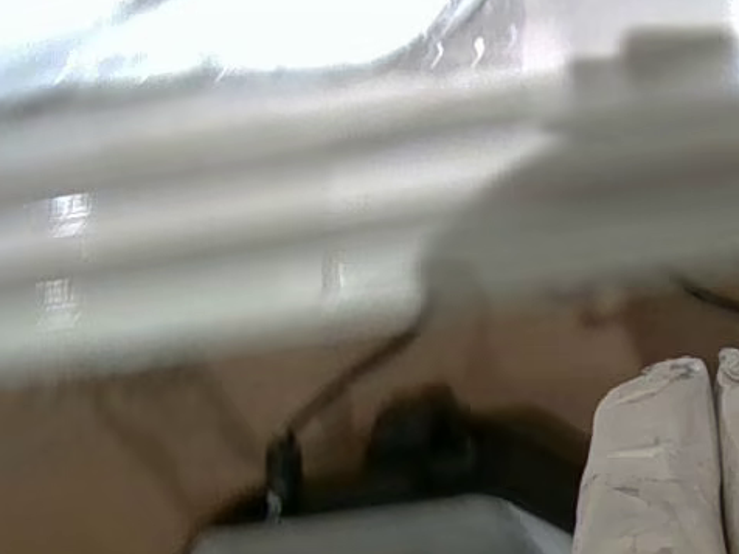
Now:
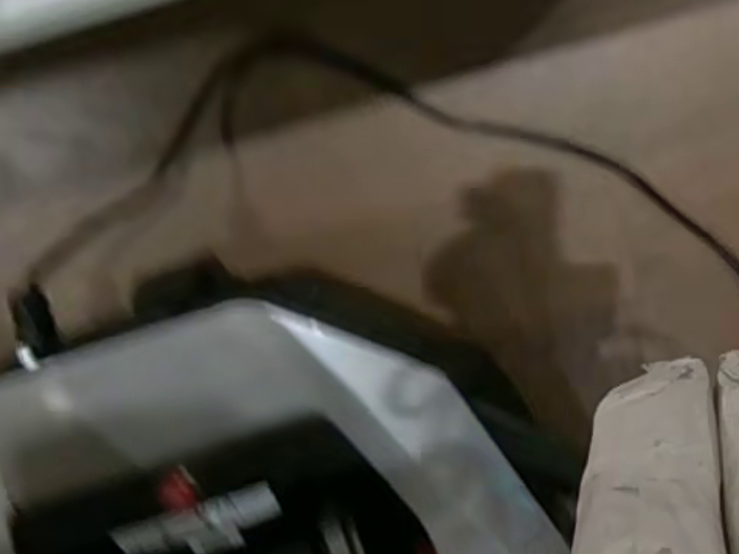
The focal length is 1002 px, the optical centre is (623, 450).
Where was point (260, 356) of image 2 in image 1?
[490, 546]
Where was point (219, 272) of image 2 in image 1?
[451, 409]
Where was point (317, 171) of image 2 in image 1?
[561, 324]
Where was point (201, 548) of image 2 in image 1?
out of view
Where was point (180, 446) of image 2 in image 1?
out of view
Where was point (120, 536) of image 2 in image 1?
out of view
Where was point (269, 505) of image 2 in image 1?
out of view
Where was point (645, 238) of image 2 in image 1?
out of view
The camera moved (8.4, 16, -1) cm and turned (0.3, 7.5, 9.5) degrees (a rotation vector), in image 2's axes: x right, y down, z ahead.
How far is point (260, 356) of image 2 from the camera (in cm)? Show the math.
Same point in image 1: (490, 546)
Lens distortion: small
With the camera's turn undone = (490, 546) rotated by (-0.3, -7.5, -9.5) degrees = (373, 586)
Disparity in y = 586 - 356 = 230 px
Pixels from centre = 586 - 450 = 136 px
Depth = (focal length · move down - pixels from centre · move ahead) / disparity = (1002 · 16 - 136 · (-1)) / 230 = (16032 - (-136)) / 230 = 16168 / 230 = 70.3 cm
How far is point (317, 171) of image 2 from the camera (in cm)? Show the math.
Same point in image 1: (561, 324)
Lens distortion: small
With the camera's turn undone = (561, 324) rotated by (-0.3, -7.5, -9.5) degrees = (408, 350)
Disparity in y = 350 - 171 = 179 px
Pixels from centre = 350 - 450 = -100 px
Depth = (focal length · move down - pixels from centre · move ahead) / disparity = (1002 · 16 - (-100) · (-1)) / 179 = (16032 - 100) / 179 = 15932 / 179 = 89.0 cm
